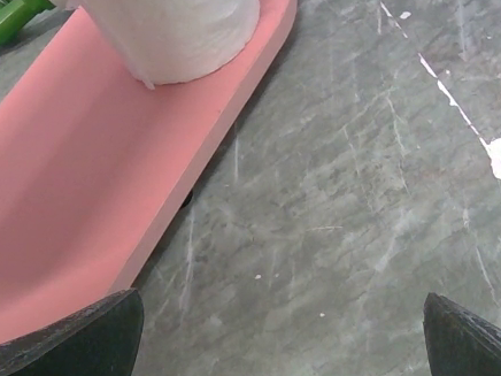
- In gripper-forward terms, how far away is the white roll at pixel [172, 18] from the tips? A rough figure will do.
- 20 cm
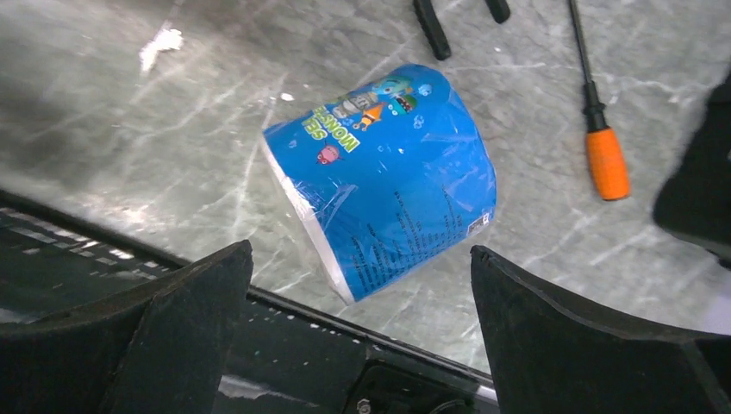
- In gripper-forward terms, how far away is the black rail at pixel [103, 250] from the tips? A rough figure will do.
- 5 cm
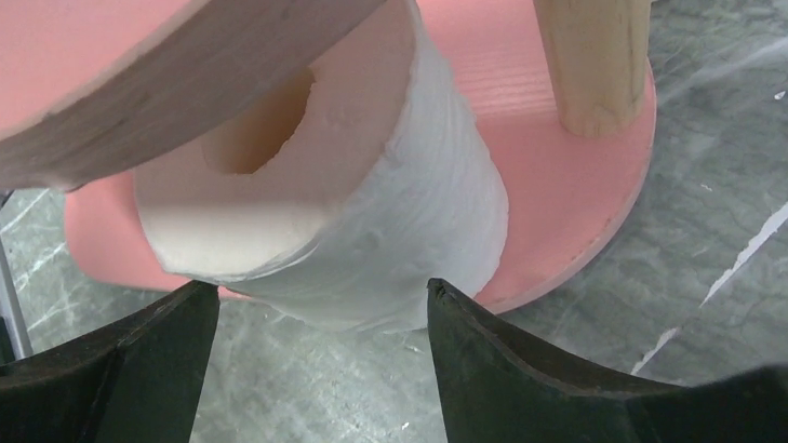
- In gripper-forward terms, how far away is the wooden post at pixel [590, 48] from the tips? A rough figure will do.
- 5 cm
